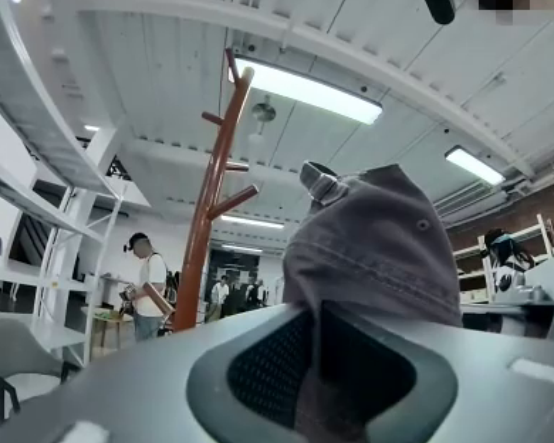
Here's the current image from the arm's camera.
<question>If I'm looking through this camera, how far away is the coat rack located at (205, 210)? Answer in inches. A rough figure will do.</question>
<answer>14</answer>
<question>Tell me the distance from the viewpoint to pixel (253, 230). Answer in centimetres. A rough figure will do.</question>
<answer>474</answer>
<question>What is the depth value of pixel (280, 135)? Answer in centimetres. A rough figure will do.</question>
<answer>243</answer>
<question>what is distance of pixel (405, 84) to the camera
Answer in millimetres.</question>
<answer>1289</answer>
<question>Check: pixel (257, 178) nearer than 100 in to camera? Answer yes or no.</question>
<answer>No.</answer>
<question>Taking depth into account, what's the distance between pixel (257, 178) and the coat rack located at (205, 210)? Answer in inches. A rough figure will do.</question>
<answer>112</answer>
